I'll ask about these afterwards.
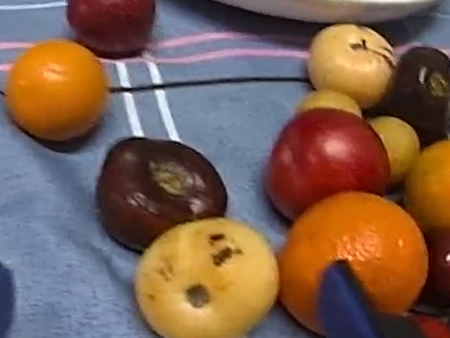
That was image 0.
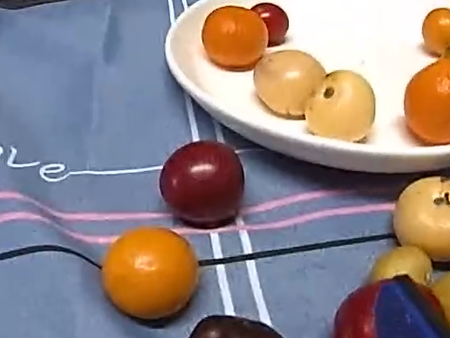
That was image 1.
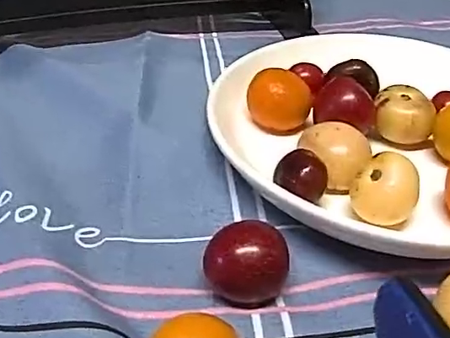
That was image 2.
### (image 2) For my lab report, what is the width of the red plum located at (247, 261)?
About 1.6 in.

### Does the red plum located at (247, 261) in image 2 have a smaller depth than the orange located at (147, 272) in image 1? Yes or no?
No.

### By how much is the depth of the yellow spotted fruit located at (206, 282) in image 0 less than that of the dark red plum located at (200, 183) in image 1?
4.1 in.

